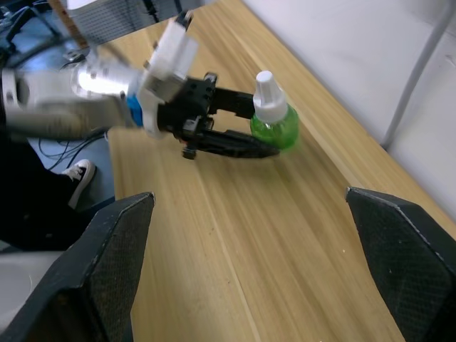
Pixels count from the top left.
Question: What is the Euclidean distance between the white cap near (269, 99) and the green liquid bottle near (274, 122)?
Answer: 2.6 cm

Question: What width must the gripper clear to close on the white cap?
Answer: 3.0 cm

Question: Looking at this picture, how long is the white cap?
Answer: 4.8 cm

